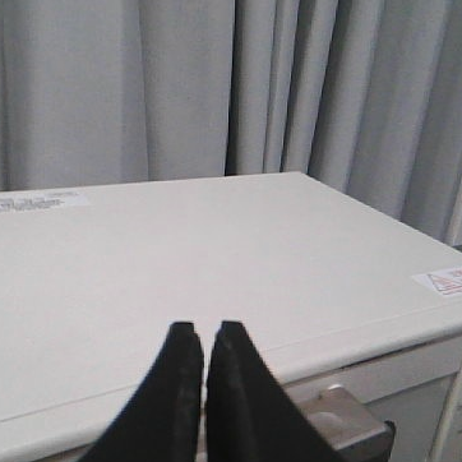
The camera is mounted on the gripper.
Question: How should I move, left or right, to get my gripper in line with the oven seen at [56, 292]?
[a] right [b] left
Answer: [b] left

Question: How far must you still advance to be level with the oven seen at [56, 292]?
[a] 21.4 cm [b] 14.2 cm
Answer: [b] 14.2 cm

